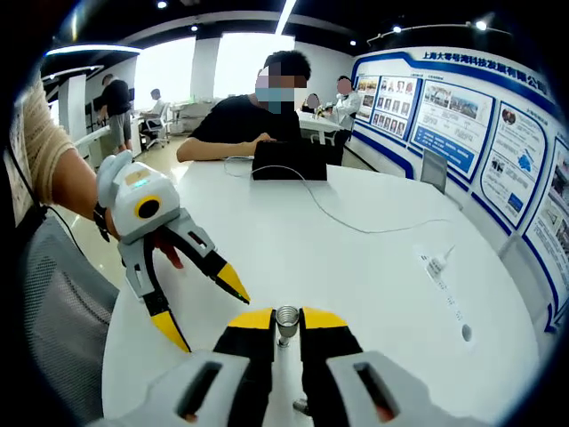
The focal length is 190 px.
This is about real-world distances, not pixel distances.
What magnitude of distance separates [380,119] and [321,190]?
125.41 inches

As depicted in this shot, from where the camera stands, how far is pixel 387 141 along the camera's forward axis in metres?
2.612

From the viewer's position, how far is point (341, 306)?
0.241m

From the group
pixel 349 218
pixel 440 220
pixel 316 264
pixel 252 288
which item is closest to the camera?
pixel 252 288

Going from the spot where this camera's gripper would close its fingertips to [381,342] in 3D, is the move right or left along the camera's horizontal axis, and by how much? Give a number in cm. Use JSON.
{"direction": "right", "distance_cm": 12.6}

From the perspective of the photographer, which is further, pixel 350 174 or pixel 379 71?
pixel 379 71

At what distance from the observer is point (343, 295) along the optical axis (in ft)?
0.842

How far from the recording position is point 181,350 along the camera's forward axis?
0.155m

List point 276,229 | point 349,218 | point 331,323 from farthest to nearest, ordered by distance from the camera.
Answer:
point 349,218 > point 276,229 > point 331,323

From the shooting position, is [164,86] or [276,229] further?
[164,86]

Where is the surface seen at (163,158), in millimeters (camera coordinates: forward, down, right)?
(2572, -1047, -2128)

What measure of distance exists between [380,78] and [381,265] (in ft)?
12.365

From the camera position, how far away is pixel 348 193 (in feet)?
1.713

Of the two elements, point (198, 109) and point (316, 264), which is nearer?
point (316, 264)

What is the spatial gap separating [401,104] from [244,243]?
3142mm

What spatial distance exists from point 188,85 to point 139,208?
15.224 feet

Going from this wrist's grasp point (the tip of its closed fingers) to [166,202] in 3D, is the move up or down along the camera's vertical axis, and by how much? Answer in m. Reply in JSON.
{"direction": "up", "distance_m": 0.078}

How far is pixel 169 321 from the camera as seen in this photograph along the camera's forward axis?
0.128 metres

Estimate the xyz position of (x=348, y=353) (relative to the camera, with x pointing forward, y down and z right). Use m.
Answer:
(0.057, 0.052, 0.024)

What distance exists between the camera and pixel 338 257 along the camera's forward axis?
0.319m

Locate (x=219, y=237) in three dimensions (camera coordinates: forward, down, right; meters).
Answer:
(0.318, 0.030, -0.122)

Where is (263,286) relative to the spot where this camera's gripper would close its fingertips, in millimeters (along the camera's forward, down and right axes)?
(129, 33, -38)

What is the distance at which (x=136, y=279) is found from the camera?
128 millimetres

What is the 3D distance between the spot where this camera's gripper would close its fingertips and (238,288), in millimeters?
84

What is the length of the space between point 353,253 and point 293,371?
0.231 m

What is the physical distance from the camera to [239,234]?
13.06 inches

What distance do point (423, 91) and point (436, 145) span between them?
2.768 ft
